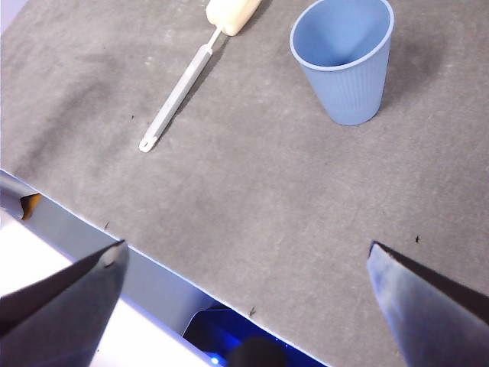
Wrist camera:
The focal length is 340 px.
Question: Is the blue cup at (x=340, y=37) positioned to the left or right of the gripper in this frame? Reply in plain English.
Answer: right

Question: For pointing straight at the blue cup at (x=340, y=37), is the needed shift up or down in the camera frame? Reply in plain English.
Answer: It's up.

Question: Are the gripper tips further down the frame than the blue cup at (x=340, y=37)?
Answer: Yes.

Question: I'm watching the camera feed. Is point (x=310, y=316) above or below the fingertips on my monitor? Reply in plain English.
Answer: In the photo, point (x=310, y=316) is below the fingertips.

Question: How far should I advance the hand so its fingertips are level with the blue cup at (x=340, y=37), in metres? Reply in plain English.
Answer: 0.236 m forward.

